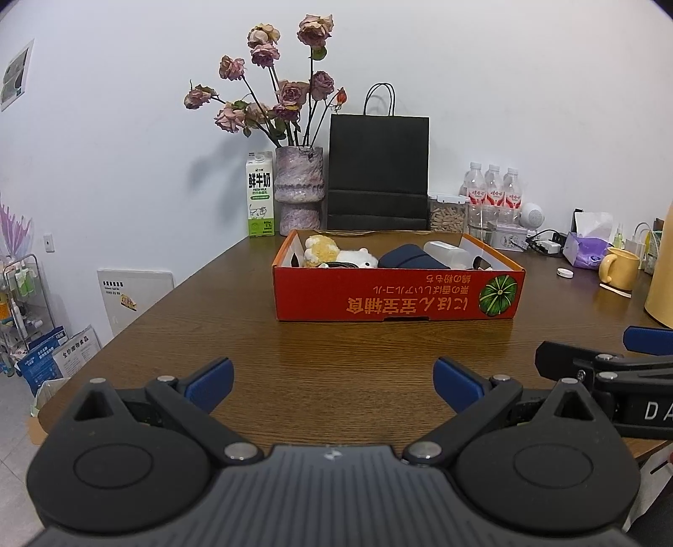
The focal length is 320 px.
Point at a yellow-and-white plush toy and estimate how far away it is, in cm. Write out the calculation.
Location: (321, 248)
Edge pixels: (304, 252), (338, 247)
Apparent size = √((338 − 304)² + (252 − 247)²) = 34 px
Physical size ≈ 5.5 cm
Distance = focal length × physical size ÷ apparent size = 320 × 5.5 ÷ 34 = 51.8 cm
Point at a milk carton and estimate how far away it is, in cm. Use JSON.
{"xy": [260, 162], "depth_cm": 79.2}
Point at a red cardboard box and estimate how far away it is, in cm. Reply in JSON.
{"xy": [307, 293], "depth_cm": 37.4}
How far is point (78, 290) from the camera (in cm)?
112.8
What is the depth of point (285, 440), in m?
0.22
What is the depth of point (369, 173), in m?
0.76
